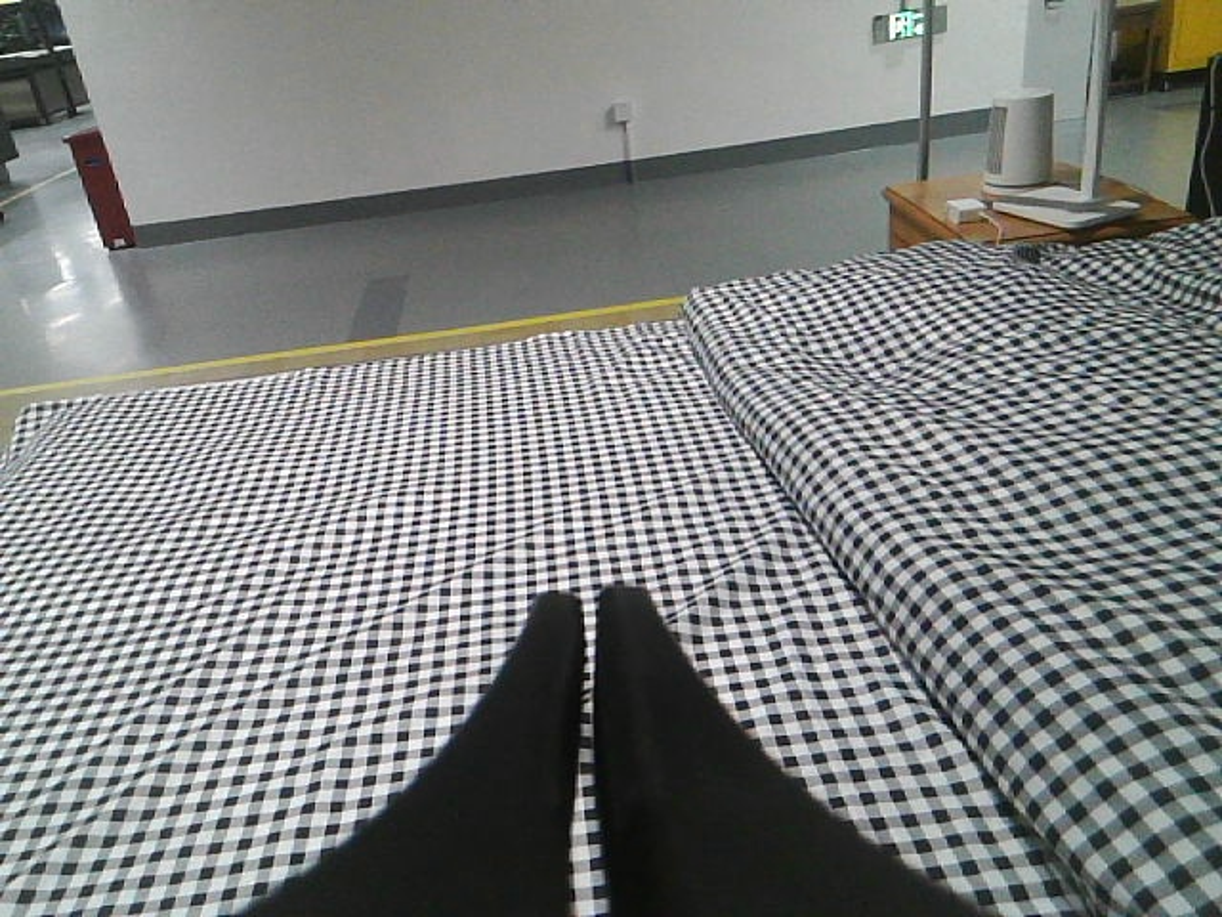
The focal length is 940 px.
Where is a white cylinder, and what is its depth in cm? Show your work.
Position in the image: (1020, 119)
Opposite edges: (1018, 186), (1021, 91)
Size in the image = √((1021 - 1018)² + (186 - 91)²) = 95 px
Actual size ≈ 18.0 cm
Distance from the camera = focal length · actual size / size in the image = 940 · 18.0 / 95 = 178.1 cm
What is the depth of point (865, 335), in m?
1.208
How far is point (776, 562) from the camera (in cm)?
88.6
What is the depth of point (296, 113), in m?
4.550
